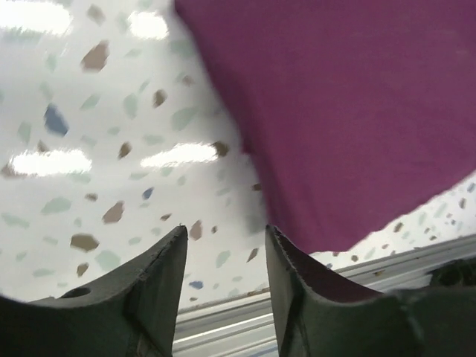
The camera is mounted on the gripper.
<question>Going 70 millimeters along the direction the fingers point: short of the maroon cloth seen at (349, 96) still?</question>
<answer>yes</answer>
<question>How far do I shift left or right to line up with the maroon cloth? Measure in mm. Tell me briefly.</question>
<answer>97 millimeters right, roughly.</answer>
